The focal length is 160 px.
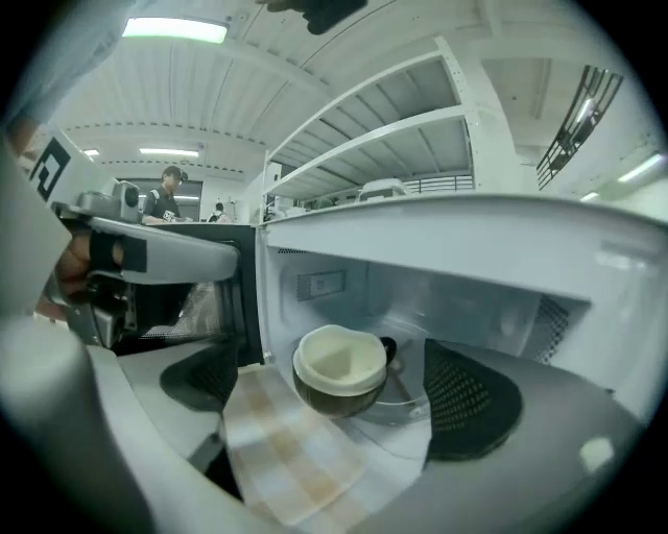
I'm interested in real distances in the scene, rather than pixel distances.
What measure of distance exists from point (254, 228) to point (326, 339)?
0.580 feet

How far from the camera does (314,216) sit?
120 millimetres

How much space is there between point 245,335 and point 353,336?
6.95 inches

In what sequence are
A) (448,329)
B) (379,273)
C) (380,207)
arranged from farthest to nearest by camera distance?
(379,273), (448,329), (380,207)

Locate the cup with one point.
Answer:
[339, 365]

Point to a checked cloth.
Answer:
(282, 447)

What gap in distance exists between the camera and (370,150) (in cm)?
79.2

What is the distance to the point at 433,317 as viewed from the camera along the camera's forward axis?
0.289 m

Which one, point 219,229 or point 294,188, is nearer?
point 219,229

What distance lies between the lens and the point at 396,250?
0.240 feet

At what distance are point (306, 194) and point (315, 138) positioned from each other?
0.634 meters

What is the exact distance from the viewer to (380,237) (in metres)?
0.079

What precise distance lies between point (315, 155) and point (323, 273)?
5.775 ft

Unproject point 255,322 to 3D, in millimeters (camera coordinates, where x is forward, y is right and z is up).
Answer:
(232, -123, -94)

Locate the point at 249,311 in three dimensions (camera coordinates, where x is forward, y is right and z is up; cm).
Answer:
(22.5, -12.8, -7.3)

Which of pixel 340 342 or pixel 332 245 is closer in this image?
pixel 332 245

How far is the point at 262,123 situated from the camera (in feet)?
6.571

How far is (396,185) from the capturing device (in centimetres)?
75.4

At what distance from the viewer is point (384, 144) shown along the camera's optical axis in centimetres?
70.8
